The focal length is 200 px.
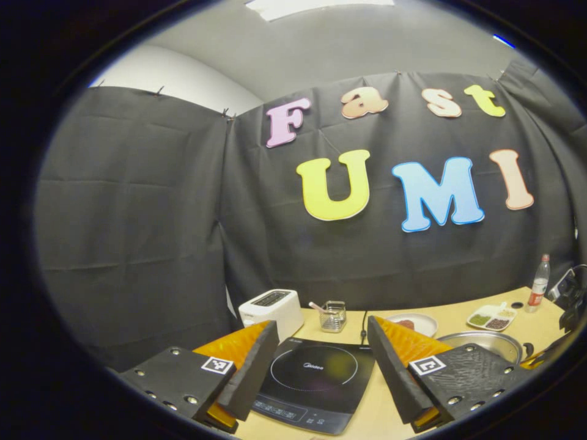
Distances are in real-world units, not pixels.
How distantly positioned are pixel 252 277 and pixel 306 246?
38.8 cm

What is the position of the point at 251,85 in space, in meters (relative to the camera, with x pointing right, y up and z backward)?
(-0.694, 2.120, -2.074)

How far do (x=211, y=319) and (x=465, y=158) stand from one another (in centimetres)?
156.4

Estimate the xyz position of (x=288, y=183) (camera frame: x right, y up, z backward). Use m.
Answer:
(-0.026, 0.208, -0.974)

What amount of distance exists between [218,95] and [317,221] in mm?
2090

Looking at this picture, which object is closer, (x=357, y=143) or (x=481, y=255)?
(x=481, y=255)

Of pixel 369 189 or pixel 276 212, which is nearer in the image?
pixel 369 189

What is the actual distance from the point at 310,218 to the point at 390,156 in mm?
493

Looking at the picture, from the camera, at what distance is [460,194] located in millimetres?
591

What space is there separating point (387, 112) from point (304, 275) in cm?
100.6

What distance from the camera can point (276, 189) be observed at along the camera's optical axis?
1.006m

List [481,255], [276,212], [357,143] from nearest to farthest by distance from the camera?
[481,255] → [357,143] → [276,212]

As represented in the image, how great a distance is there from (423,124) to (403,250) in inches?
27.16

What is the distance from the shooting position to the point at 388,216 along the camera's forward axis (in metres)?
0.748

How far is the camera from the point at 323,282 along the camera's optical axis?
0.862 meters

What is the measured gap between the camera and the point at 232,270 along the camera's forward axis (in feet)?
3.465

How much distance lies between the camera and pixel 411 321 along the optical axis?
1.656 feet

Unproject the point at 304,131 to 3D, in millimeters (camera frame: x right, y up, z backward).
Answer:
(42, 546, -966)

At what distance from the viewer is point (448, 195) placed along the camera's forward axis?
0.622 m

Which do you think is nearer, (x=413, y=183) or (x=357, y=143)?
(x=413, y=183)

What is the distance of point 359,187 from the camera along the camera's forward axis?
802 mm

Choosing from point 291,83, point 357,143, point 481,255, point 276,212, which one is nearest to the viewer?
point 481,255

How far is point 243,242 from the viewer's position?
3.519 feet
